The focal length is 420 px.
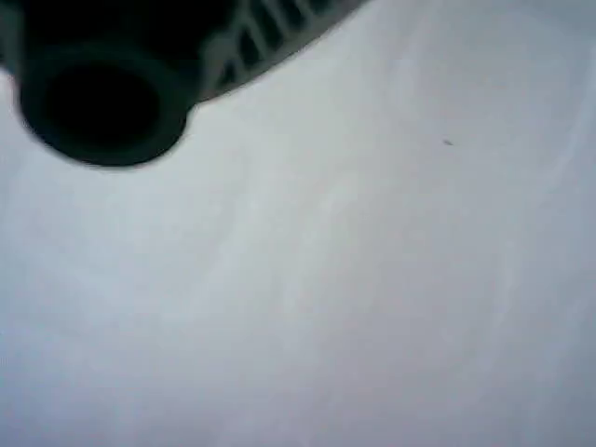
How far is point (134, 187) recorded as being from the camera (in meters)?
0.24

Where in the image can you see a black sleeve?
(101, 102)

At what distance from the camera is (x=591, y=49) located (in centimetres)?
22.8

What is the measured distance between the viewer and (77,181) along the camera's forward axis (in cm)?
23.8

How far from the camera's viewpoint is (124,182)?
239mm

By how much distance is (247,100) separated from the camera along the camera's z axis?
0.23 metres

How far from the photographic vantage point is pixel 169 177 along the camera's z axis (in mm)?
239

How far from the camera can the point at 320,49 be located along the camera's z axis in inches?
8.88
